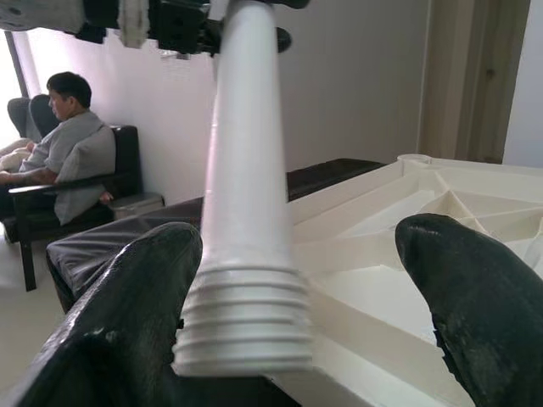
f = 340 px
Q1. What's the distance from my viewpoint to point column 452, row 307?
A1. Its depth is about 7.3cm.

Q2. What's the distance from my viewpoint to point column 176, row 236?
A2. Its depth is about 8.6cm.

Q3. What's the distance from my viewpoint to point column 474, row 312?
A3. Its depth is about 6.8cm.

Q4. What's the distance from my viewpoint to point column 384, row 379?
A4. Its depth is about 14.5cm.

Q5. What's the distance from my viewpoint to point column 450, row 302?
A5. Its depth is about 7.4cm.

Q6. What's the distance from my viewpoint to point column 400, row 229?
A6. Its depth is about 9.6cm.

